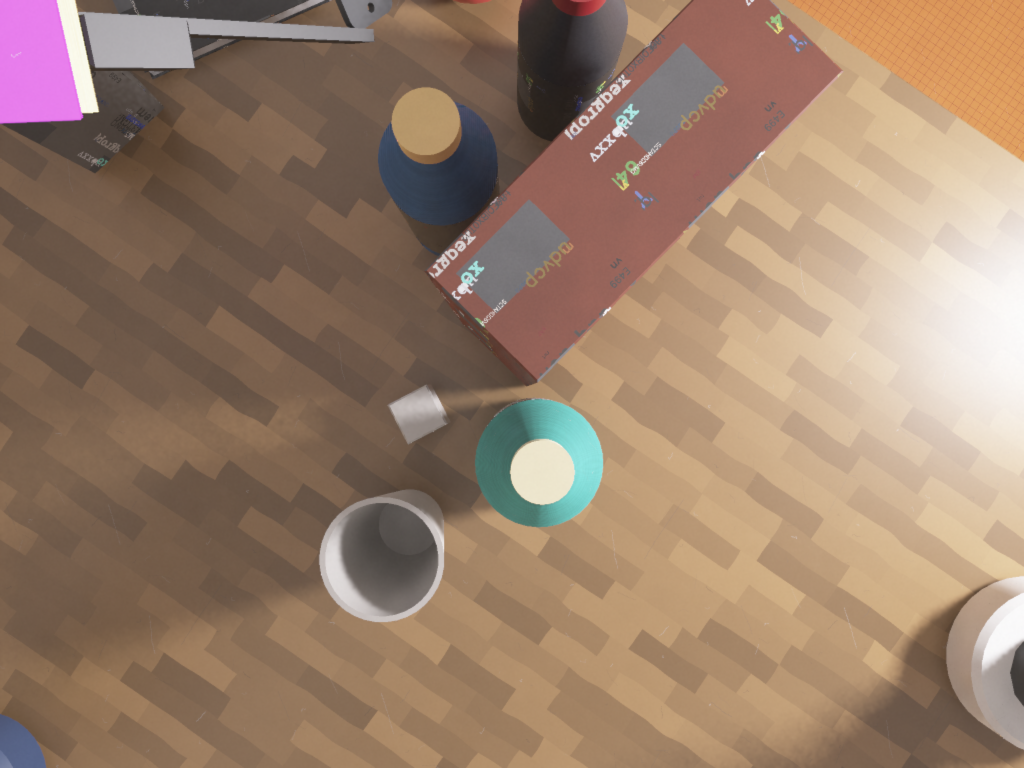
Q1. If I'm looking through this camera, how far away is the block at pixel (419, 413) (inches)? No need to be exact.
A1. 19 inches

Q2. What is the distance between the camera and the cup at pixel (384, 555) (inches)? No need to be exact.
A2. 19 inches

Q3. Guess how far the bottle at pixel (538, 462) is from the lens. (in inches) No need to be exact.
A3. 14 inches

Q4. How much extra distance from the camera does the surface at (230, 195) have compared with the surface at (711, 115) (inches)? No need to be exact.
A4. 9 inches

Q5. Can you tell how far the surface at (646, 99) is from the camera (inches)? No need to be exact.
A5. 11 inches

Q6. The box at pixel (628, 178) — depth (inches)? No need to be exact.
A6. 11 inches

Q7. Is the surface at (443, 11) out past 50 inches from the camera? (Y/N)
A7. N

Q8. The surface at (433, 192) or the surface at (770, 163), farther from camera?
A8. the surface at (770, 163)

